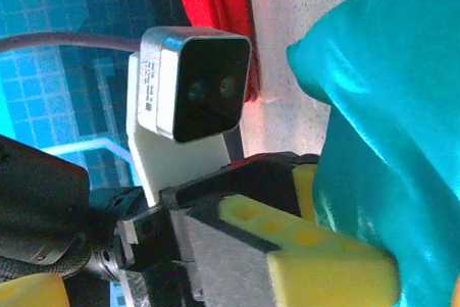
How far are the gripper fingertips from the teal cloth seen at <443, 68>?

roughly 0.06 metres

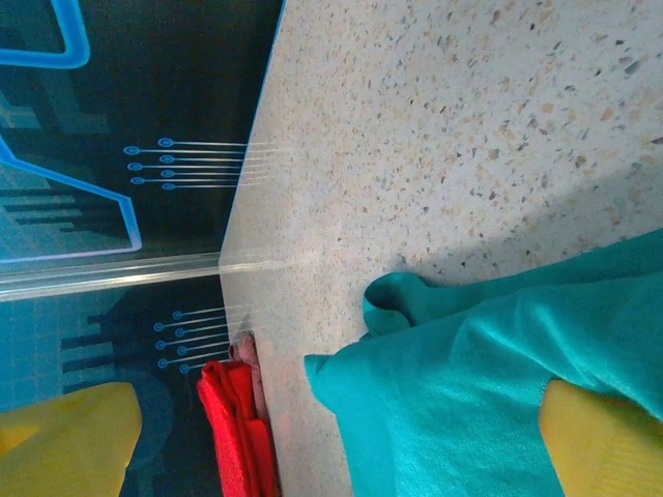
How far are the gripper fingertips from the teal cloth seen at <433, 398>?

roughly 0.05 metres

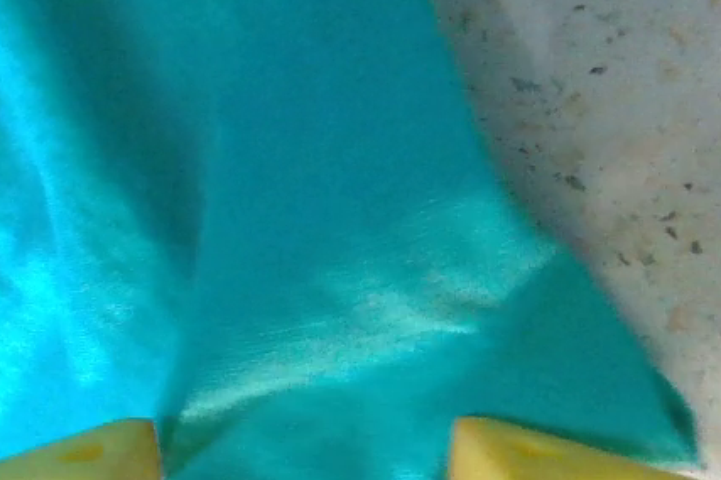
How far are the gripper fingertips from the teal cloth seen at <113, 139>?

roughly 0.05 metres

